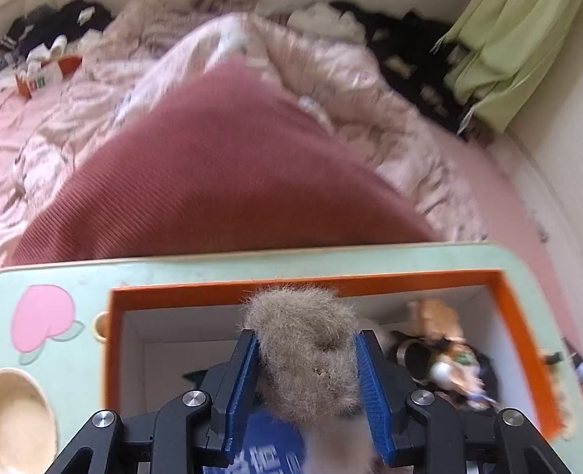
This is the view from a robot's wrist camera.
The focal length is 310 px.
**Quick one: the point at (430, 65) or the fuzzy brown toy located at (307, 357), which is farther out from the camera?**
point at (430, 65)

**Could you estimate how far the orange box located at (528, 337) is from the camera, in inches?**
5.6

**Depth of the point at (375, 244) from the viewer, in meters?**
0.240

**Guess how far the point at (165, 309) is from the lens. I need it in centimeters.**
13.0

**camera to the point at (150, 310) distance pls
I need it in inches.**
5.1

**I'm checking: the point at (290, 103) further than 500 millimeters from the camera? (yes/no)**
no

